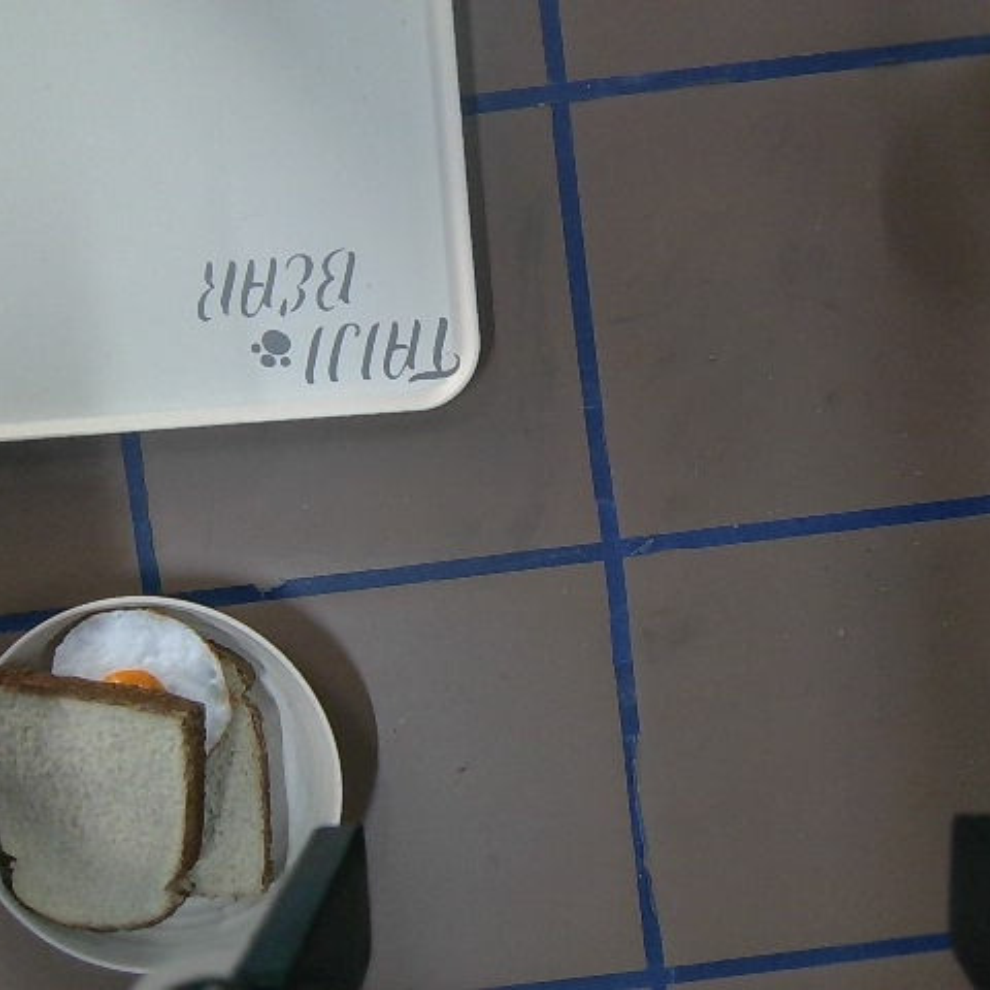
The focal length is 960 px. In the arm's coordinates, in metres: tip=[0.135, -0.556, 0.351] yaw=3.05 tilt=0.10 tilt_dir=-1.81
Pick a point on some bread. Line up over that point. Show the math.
Bread: at (97, 762)
Spot straight below the gripper: (597, 597)
Offset right in the image ≈ -0.250 m
Offset up in the image ≈ -0.071 m
Image right, in the arm's axes = (cos(yaw), sin(yaw)) = (cos(3.05), sin(3.05)) = (-0.996, 0.091)
Image up, in the arm's axes = (-sin(yaw), cos(yaw)) = (-0.091, -0.996)
Move = offset right * image right + offset up * image up = -0.250 * (-0.996, 0.091) + (-0.071) * (-0.091, -0.996) = (0.255, 0.048) m
New position = tip + move = (0.135, -0.556) + (0.255, 0.048) = (0.390, -0.508) m
Length of the move = sqrt(0.255^2 + 0.048^2) = 0.259 m
Lined up to begin with (within 0.02 m)? 0.259 >= 0.02, so no
